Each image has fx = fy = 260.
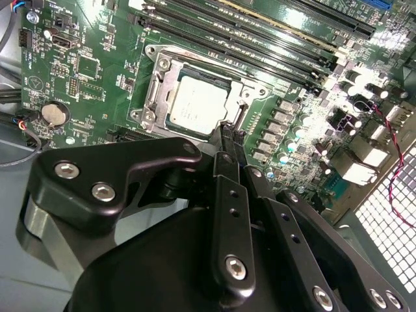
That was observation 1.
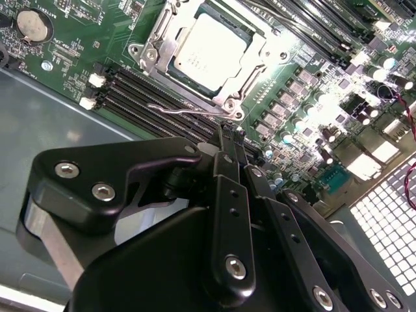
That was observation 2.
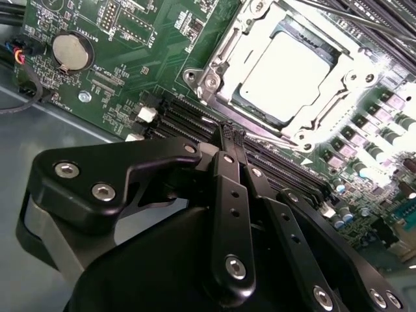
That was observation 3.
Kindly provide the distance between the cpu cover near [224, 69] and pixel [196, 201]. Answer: I'd say 0.080 m.
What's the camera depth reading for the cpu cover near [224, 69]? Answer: 0.149 m, roughly.
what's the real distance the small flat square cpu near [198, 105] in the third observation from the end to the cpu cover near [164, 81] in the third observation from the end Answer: Straight line: 0.033 m.
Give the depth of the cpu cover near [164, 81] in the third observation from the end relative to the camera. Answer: It's roughly 0.202 m from the lens.
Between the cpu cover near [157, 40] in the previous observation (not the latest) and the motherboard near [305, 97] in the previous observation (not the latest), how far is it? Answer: It's about 0.121 m.
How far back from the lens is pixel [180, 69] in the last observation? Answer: Roughly 0.156 m from the viewpoint.
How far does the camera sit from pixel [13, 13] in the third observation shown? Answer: I'd say 0.151 m.
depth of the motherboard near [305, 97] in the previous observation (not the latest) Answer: Looks like 0.205 m.
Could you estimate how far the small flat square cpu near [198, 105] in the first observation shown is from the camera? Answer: I'd estimate 0.210 m.
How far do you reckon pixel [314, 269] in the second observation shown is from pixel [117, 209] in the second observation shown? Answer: It's about 0.059 m.
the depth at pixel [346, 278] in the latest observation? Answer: Pixel [346, 278] in the latest observation sits about 0.085 m away.
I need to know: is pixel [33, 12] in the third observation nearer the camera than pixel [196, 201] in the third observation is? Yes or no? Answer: No.
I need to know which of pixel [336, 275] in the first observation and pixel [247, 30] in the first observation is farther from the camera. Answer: I think pixel [247, 30] in the first observation.
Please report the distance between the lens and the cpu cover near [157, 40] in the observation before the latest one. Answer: It's 0.180 m away.
